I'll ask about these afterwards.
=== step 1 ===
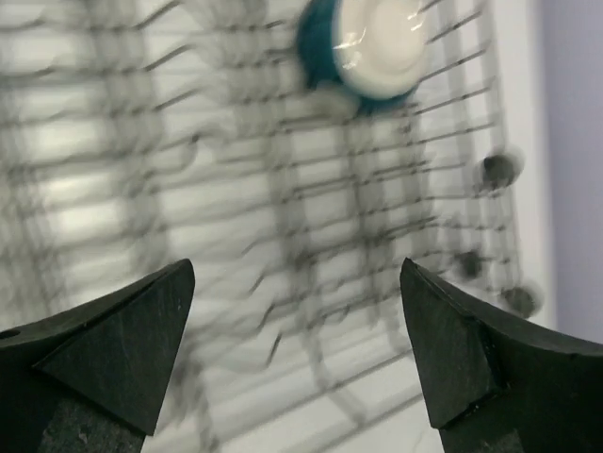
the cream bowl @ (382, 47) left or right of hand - right
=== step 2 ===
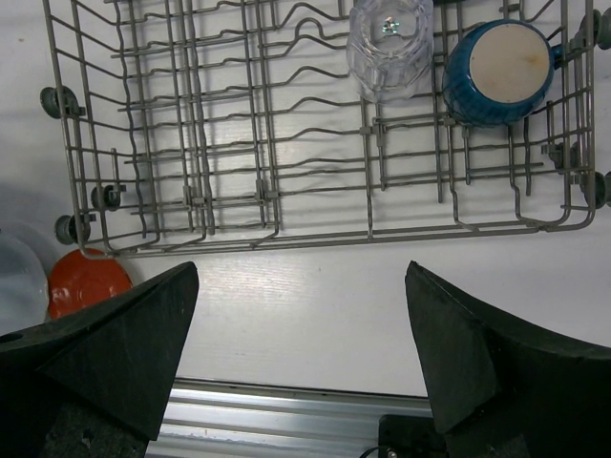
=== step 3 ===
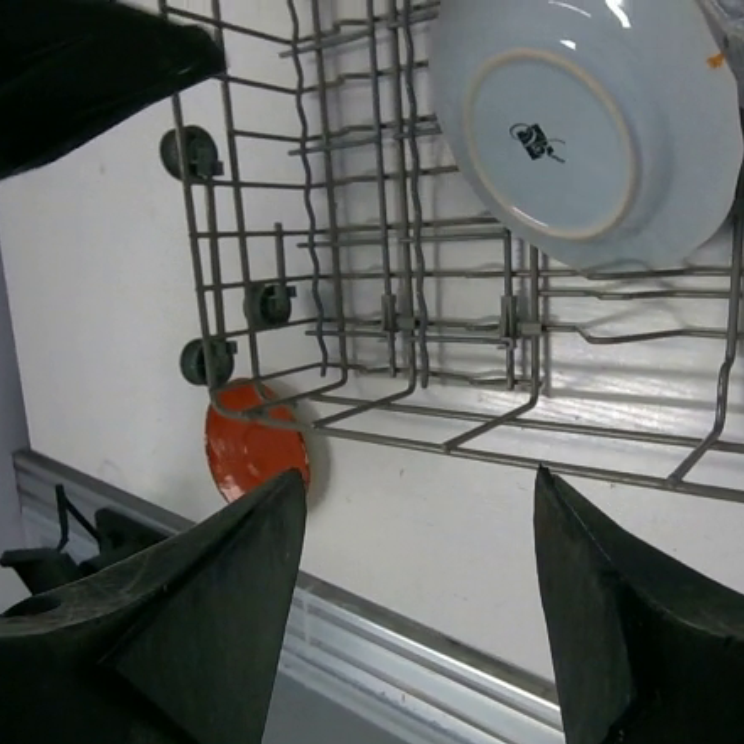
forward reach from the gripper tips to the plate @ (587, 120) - 16.0 cm
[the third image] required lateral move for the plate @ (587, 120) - right
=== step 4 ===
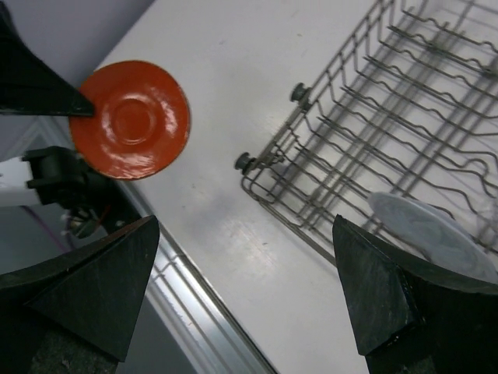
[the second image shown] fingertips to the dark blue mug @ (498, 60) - 25.8 cm
